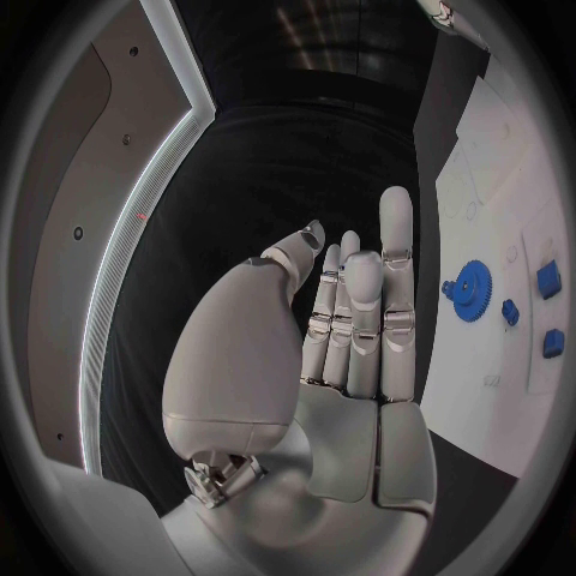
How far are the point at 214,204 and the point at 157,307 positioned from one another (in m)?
0.47

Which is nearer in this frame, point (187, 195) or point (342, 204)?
point (342, 204)

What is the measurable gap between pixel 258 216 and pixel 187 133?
38.65 inches

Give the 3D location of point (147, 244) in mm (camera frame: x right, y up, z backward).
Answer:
(-880, 223, -762)

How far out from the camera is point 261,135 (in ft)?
2.41

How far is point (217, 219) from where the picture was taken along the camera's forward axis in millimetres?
645

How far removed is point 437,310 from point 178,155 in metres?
1.47

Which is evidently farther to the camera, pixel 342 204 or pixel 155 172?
pixel 155 172

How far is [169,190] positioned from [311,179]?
0.94m

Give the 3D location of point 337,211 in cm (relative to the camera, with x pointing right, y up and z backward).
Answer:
(16.4, 21.6, -53.0)

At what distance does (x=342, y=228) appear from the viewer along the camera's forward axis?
51.9 centimetres

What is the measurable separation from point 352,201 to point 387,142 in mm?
380

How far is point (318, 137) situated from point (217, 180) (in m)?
0.52

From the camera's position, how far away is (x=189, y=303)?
1.911 ft

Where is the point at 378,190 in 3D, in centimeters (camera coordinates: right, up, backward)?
(33.0, 29.8, -51.8)

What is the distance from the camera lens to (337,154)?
594 millimetres

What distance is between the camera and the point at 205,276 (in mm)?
589

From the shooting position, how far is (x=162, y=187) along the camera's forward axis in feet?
2.78

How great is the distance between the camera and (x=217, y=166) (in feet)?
2.46

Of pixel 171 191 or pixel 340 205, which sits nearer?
pixel 340 205

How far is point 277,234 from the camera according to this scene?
560 millimetres
